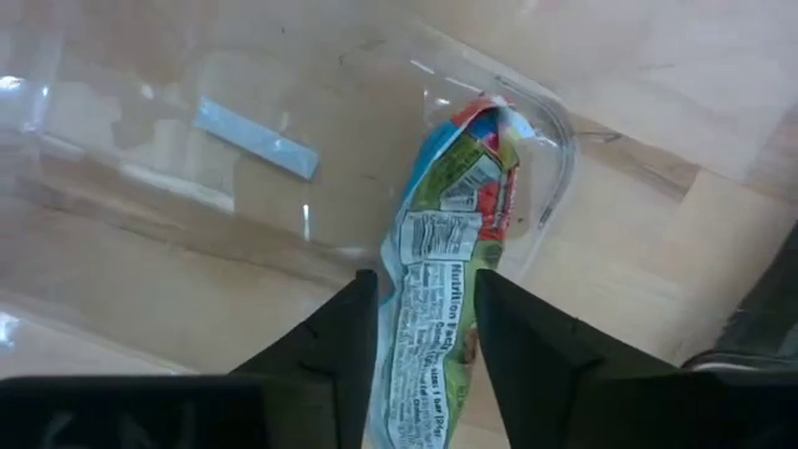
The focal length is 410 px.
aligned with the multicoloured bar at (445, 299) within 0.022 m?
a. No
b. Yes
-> b
